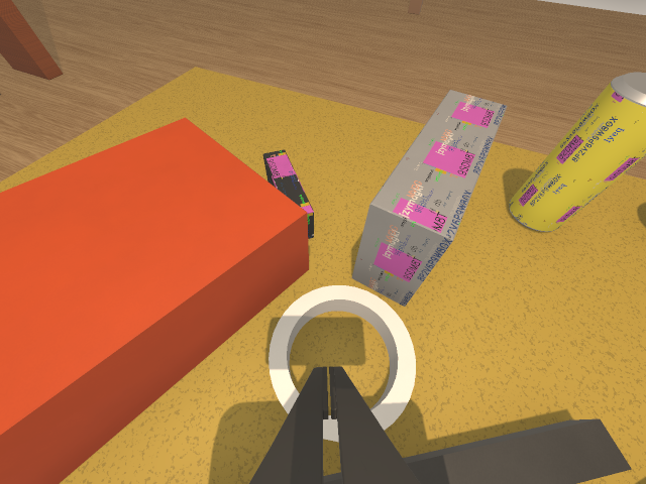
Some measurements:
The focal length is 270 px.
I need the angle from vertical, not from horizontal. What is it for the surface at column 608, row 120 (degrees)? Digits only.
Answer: 0
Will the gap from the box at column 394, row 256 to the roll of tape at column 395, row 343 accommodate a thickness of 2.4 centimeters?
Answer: No
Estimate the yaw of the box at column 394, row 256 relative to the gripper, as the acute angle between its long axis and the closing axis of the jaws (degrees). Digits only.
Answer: 57
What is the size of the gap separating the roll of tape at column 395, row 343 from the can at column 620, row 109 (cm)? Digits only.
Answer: 18.7
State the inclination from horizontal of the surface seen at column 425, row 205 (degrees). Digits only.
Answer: 0
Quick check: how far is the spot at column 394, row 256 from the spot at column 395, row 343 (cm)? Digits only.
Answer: 6.1
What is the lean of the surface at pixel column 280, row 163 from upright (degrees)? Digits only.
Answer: 90
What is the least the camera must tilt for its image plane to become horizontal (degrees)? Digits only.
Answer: 35
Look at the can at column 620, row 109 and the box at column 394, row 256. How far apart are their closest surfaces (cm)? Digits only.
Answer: 5.4
